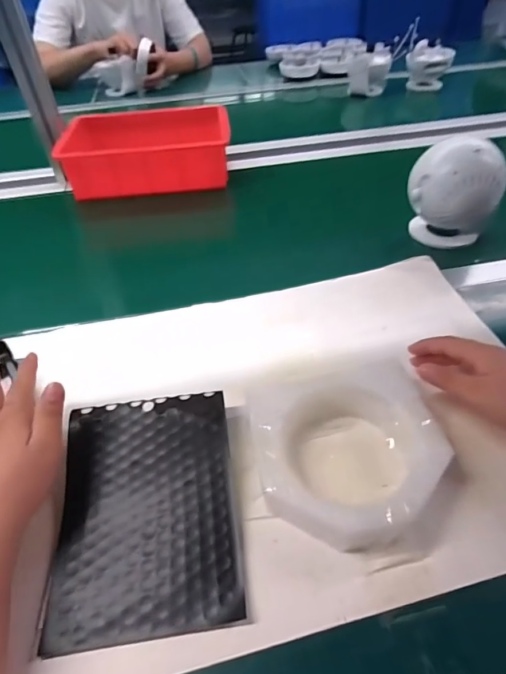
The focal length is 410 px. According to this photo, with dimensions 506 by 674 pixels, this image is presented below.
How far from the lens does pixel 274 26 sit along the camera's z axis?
2.200 meters

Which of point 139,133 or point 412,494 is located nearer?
point 412,494

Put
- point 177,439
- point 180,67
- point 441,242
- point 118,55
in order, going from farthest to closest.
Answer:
1. point 180,67
2. point 118,55
3. point 441,242
4. point 177,439

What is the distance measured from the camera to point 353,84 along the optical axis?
41.90 inches

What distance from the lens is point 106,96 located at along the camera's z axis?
3.945ft

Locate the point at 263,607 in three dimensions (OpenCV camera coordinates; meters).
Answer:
(0.007, 0.184, 0.281)

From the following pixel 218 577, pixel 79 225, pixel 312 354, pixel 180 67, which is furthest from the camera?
pixel 180 67

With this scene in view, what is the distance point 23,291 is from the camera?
0.764 metres

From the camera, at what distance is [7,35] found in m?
0.628

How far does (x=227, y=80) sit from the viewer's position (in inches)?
55.71

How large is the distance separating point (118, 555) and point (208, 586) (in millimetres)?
71

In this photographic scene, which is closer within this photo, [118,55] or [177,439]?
[177,439]

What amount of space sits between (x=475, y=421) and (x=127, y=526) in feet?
0.995

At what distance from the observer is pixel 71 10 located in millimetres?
1247

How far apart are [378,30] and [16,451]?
8.339ft

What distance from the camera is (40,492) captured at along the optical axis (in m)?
0.292

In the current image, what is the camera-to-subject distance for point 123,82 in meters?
1.154

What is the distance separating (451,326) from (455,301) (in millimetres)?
42

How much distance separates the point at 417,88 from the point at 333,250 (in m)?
0.657

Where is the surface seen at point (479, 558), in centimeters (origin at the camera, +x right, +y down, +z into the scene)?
(16.5, 16.1, 30.1)

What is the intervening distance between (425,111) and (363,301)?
0.975 metres

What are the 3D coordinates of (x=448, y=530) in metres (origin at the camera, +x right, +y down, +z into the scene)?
(0.147, 0.145, 0.311)

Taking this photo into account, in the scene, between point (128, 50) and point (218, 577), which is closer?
point (218, 577)
